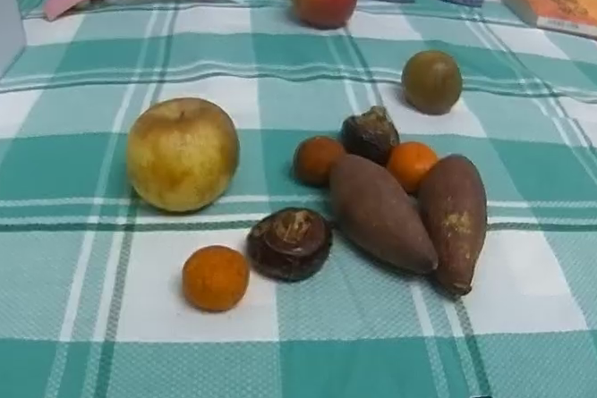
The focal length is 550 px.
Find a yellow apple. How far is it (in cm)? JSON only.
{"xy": [181, 140], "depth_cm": 28.7}
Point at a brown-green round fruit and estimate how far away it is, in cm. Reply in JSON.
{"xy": [430, 76], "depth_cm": 37.6}
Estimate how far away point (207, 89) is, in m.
0.42
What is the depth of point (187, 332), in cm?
25.5
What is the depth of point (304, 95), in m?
0.41
